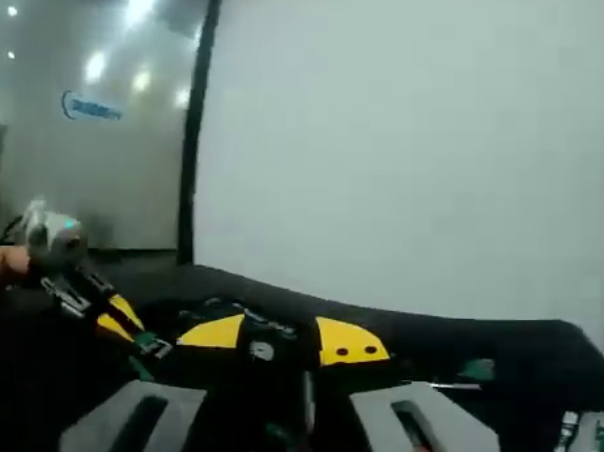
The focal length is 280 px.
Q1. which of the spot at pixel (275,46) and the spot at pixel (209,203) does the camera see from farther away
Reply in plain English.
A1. For the spot at pixel (275,46) versus the spot at pixel (209,203), the deeper object is the spot at pixel (209,203).

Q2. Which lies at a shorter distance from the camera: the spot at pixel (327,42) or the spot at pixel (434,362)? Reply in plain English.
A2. Of the two, the spot at pixel (327,42) and the spot at pixel (434,362), the one nearest the camera is the spot at pixel (434,362).

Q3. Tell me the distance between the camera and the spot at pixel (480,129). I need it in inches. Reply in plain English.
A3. In camera coordinates, the spot at pixel (480,129) has a depth of 19.3 inches.

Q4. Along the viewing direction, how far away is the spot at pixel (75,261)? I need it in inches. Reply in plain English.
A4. Relative to the camera, the spot at pixel (75,261) sits at a depth of 10.5 inches.

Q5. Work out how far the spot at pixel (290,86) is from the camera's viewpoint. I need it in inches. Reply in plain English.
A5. Measured from the camera, the spot at pixel (290,86) is 31.0 inches away.

